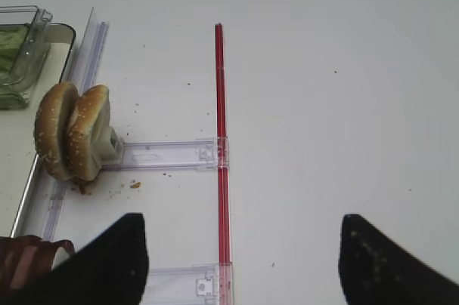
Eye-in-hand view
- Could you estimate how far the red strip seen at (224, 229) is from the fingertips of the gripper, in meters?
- 0.244 meters
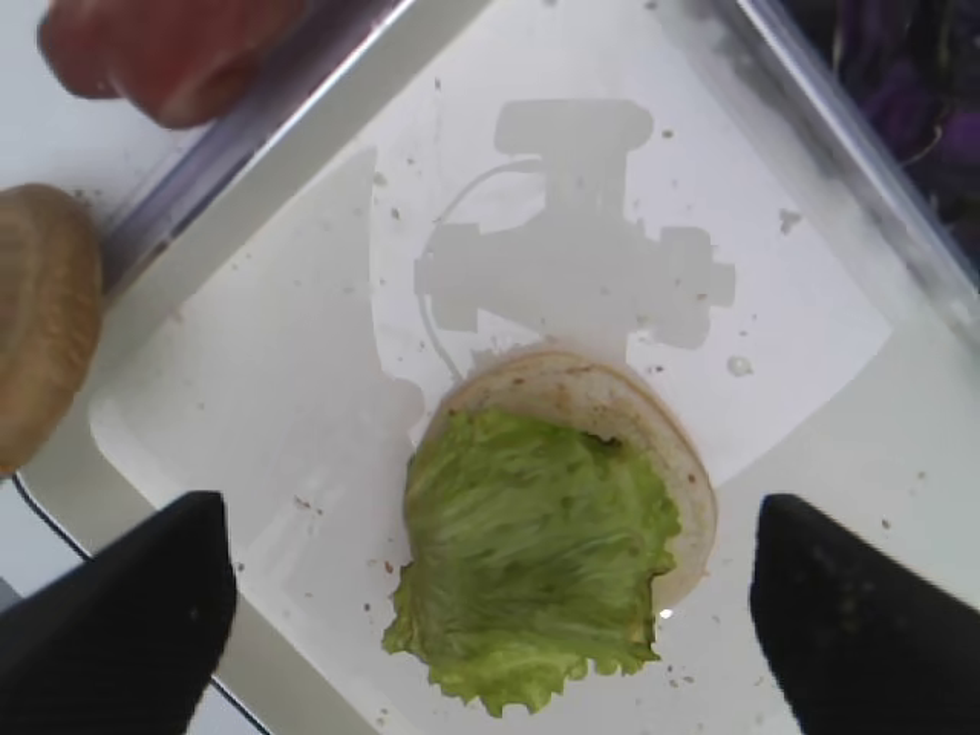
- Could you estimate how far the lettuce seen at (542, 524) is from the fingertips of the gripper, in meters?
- 0.076 meters
